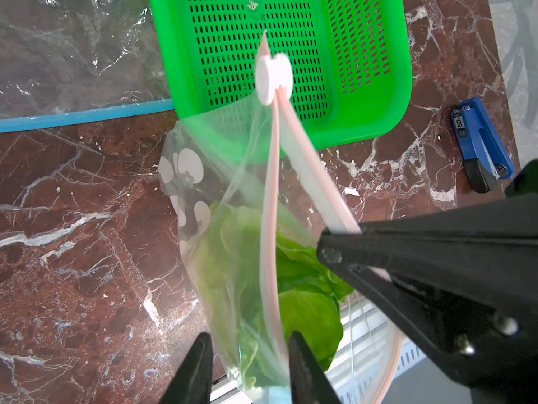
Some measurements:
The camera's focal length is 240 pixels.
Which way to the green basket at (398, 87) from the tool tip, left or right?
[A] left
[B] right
[B] right
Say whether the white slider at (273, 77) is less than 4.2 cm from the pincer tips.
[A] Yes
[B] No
[B] No
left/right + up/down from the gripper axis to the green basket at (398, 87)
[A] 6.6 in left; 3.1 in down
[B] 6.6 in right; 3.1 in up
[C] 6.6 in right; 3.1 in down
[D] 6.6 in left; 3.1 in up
[B] 6.6 in right; 3.1 in up
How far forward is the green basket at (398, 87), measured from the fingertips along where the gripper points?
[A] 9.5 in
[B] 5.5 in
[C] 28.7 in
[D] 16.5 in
[A] 9.5 in
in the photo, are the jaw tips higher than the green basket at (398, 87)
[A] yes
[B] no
[B] no
